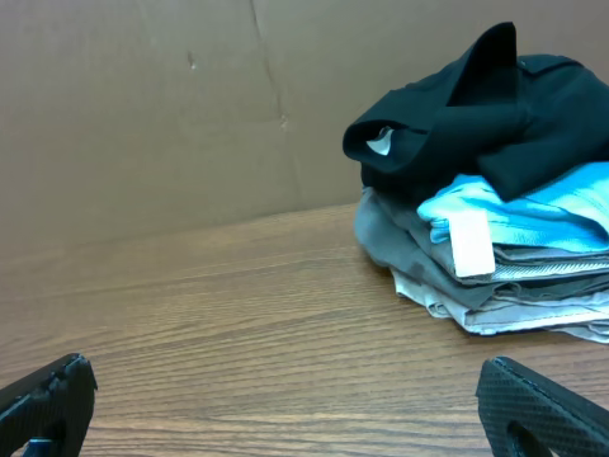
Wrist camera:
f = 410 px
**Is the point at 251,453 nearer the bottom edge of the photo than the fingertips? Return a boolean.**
true

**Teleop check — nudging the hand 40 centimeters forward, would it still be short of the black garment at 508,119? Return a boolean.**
false

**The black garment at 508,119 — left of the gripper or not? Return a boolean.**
false

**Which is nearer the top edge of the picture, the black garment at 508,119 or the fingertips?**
the black garment at 508,119

